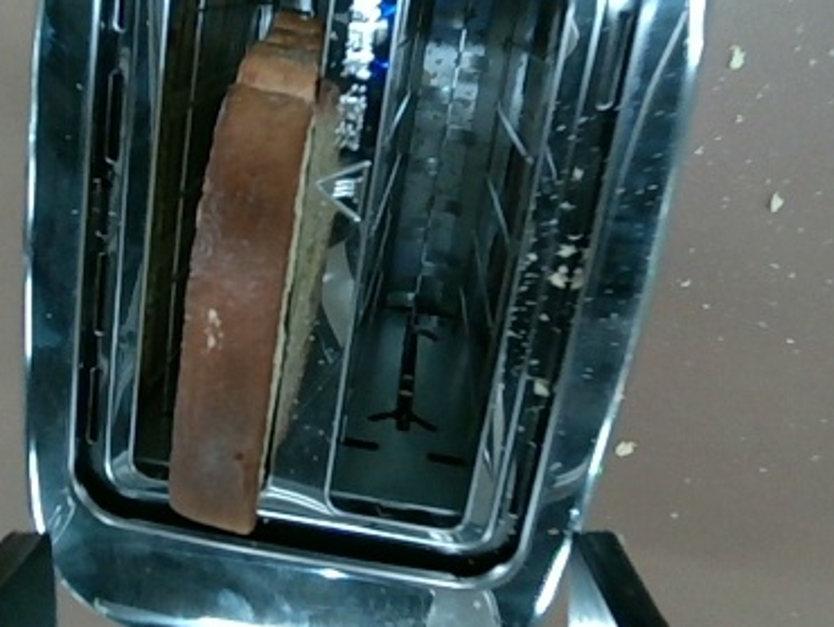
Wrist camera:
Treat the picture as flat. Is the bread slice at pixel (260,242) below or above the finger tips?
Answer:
Above
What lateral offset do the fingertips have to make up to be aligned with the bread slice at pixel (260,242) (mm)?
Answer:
Left by 10 mm
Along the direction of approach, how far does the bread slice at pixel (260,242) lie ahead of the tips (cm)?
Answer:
0.5 cm
